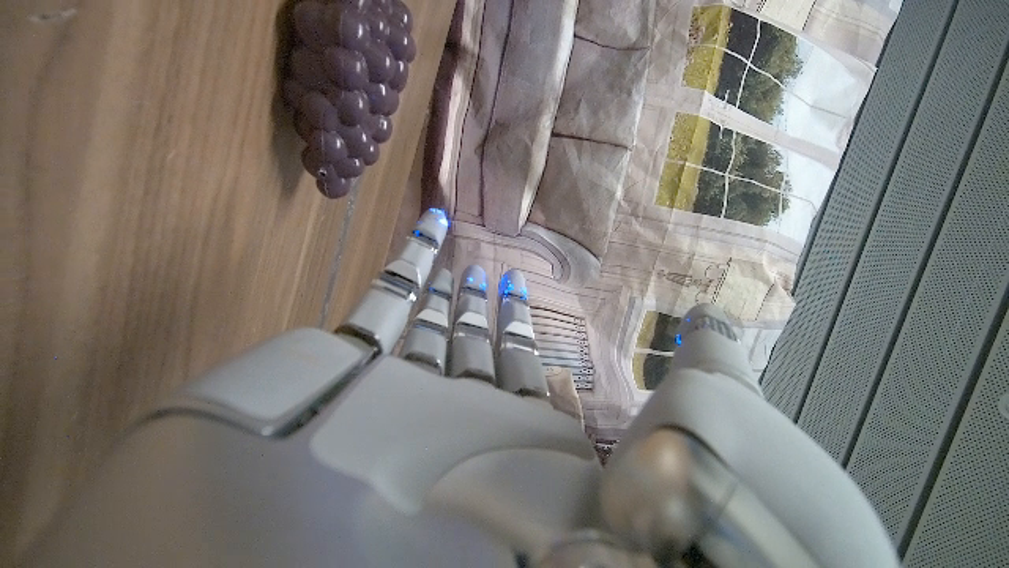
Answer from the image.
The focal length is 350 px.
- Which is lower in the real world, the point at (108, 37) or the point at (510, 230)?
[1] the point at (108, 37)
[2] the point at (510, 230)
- 1
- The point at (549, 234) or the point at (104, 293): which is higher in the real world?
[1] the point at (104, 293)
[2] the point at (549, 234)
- 2
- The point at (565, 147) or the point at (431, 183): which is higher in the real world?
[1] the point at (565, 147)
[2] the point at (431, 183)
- 1
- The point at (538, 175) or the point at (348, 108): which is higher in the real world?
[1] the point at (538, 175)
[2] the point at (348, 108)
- 1
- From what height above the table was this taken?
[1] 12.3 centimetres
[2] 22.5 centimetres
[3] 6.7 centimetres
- 1
